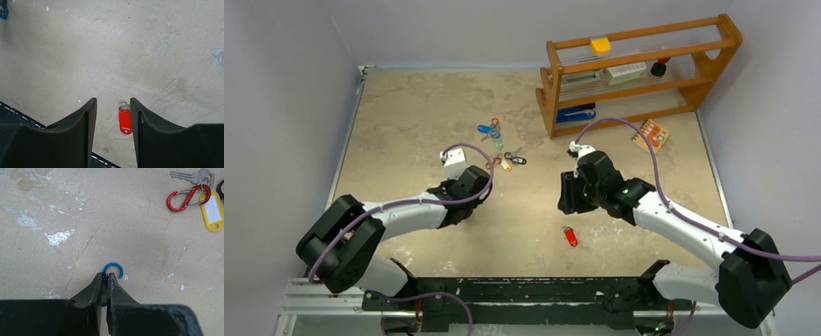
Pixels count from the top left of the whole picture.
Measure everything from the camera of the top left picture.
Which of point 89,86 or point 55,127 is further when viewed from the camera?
point 89,86

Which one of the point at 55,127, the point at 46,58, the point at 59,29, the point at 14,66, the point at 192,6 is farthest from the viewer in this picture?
the point at 14,66

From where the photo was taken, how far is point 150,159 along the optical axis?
7.2 centimetres

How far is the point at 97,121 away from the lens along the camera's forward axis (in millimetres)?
254

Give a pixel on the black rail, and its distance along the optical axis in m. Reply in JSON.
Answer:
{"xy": [14, 112], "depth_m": 0.318}

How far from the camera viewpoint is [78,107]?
0.26 metres

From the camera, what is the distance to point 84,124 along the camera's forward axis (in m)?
0.09

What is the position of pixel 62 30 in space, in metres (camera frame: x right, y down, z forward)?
(-0.085, -0.092, 0.226)

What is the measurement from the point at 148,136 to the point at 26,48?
11.06 inches

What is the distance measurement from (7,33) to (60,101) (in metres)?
0.17

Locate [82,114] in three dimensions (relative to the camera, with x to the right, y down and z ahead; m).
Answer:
(-0.022, 0.020, 0.095)

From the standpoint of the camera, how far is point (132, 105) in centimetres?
12.5

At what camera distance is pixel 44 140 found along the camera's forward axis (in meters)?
0.04

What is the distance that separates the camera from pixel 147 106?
0.712ft

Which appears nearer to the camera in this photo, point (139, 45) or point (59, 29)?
point (139, 45)

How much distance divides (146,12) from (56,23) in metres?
0.14

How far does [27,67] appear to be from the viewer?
0.887ft

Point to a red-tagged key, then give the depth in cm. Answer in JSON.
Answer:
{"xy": [125, 121], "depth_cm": 23.1}

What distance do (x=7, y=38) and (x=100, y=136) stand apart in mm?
264
